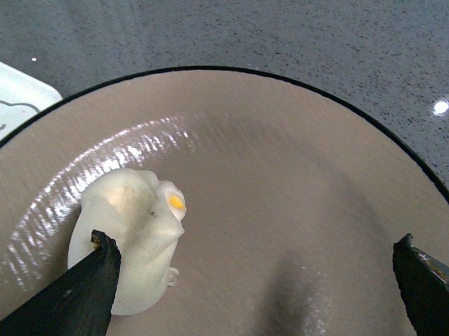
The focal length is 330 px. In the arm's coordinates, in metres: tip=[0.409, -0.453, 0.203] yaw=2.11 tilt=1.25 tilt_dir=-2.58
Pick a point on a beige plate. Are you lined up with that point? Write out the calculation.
Beige plate: at (302, 191)
Spot straight below the gripper: (252, 309)
Error right in the image ≈ 0.028 m
Error up in the image ≈ 0.055 m
Image right, in the arm's axes = (cos(yaw), sin(yaw)) = (cos(2.11), sin(2.11)) = (-0.513, 0.858)
Image up, in the arm's axes = (-sin(yaw), cos(yaw)) = (-0.858, -0.513)
Move = error right · image right + error up · image up = 0.028 · (-0.513, 0.858) + 0.055 · (-0.858, -0.513) = (-0.062, -0.004) m
New position = tip + move = (0.409, -0.453) + (-0.062, -0.004) = (0.347, -0.457) m
Distance to move = √((-0.062)² + (-0.004)²) = 0.062 m
Lined up (within 0.02 m)? 0.062 ≥ 0.02, so no
